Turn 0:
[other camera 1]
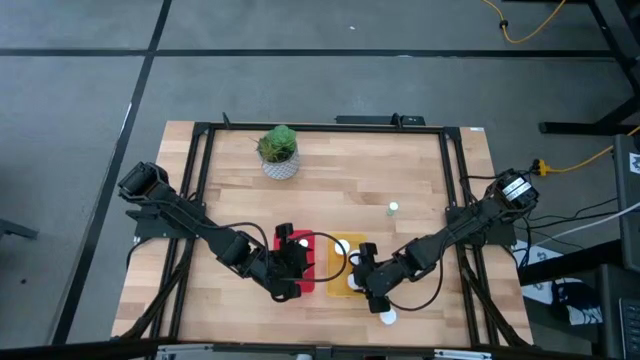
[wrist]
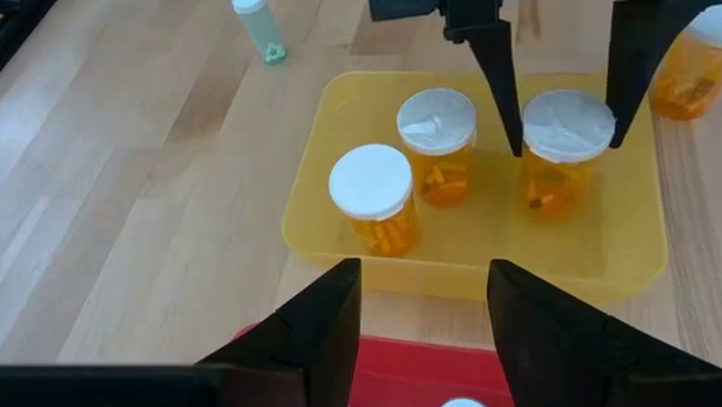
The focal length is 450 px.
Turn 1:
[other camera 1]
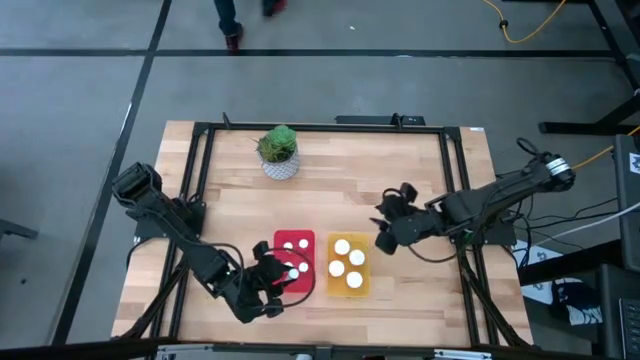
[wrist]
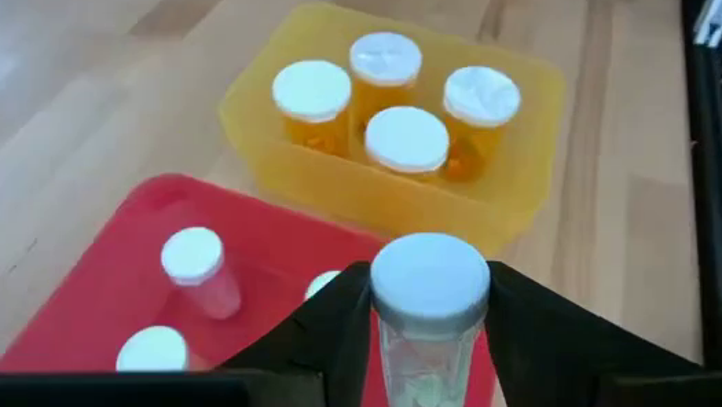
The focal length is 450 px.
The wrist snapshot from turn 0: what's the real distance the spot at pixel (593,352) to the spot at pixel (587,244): 23.1 centimeters.
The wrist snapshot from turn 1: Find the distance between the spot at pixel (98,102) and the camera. 34.4 centimeters.
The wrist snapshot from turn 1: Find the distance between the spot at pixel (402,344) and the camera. 10.0 centimeters.
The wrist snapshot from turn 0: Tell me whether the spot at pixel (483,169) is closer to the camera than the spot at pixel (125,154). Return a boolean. True
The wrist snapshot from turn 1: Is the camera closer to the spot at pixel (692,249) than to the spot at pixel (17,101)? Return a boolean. True
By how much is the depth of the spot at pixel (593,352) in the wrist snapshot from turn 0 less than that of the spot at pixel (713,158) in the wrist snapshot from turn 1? 27.9 centimeters.
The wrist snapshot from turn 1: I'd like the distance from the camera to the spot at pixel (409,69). 27.4 centimeters.
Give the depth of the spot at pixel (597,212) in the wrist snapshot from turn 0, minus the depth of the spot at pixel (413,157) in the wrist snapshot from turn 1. 4.0 centimeters.
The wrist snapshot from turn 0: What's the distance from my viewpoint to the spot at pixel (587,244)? 26.5 centimeters.
